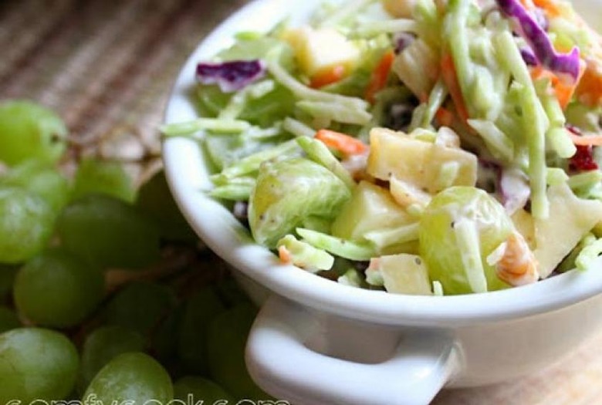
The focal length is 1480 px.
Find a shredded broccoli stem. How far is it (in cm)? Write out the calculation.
Location: (309, 91)
Opposite edges: (268, 69), (364, 111)
Apparent span = √((364 - 268)² + (111 - 69)²) = 105 px
Real span ≈ 2.3 cm
Distance = focal length · real span / apparent span = 1480 · 2.3 / 105 = 32.4 cm
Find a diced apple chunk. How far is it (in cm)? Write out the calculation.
Location: (419, 161)
Opposite edges: (370, 150), (476, 174)
Apparent span = √((476 - 370)² + (174 - 150)²) = 109 px
Real span ≈ 2.2 cm
Distance = focal length · real span / apparent span = 1480 · 2.2 / 109 = 29.9 cm
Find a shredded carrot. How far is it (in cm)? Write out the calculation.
Location: (453, 85)
Opposite edges: (444, 53), (465, 120)
Apparent span = √((465 - 444)² + (120 - 53)²) = 70 px
Real span ≈ 1.5 cm
Distance = focal length · real span / apparent span = 1480 · 1.5 / 70 = 31.7 cm
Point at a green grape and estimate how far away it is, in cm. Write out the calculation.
Location: (447, 237)
Opposite edges: (448, 293), (472, 187)
Apparent span = √((472 - 448)² + (293 - 187)²) = 109 px
Real span ≈ 2.1 cm
Distance = focal length · real span / apparent span = 1480 · 2.1 / 109 = 28.5 cm
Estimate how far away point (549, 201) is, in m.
0.29
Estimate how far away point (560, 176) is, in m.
0.29
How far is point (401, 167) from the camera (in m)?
0.29
